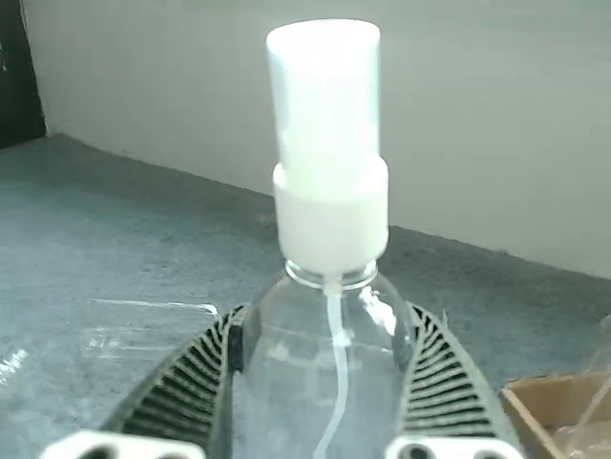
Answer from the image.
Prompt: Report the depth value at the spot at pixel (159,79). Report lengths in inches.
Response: 22.0 inches

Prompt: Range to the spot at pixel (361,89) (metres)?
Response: 0.073 metres

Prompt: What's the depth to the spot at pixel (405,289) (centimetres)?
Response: 38.5 centimetres

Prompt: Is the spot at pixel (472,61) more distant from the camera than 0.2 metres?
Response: yep

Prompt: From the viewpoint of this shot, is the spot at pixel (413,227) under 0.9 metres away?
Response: yep

